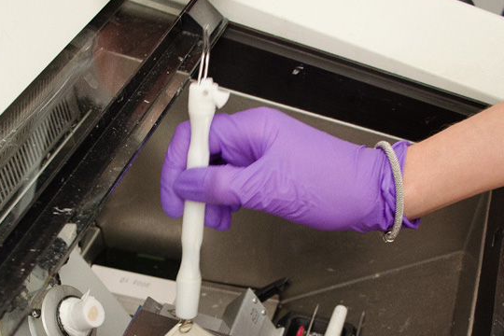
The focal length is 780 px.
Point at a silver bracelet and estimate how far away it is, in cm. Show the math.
Location: (398, 190)
Edges: (387, 142), (394, 240)
Span in the image = sqrt((394 - 387)^2 + (240 - 142)^2) = 98 px
True span ≈ 7.0 cm
Distance = focal length * true span / span in the image = 780 * 7.0 / 98 = 55.7 cm
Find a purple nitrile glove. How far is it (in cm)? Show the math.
Location: (283, 175)
Edges: (165, 160), (393, 188)
Span in the image = sqrt((393 - 165)^2 + (188 - 160)^2) = 230 px
True span ≈ 16.2 cm
Distance = focal length * true span / span in the image = 780 * 16.2 / 230 = 54.9 cm
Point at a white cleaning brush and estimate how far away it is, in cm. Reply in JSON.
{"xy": [189, 277], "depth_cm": 54.1}
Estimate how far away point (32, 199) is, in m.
0.471
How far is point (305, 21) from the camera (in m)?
0.585
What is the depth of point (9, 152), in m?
0.482
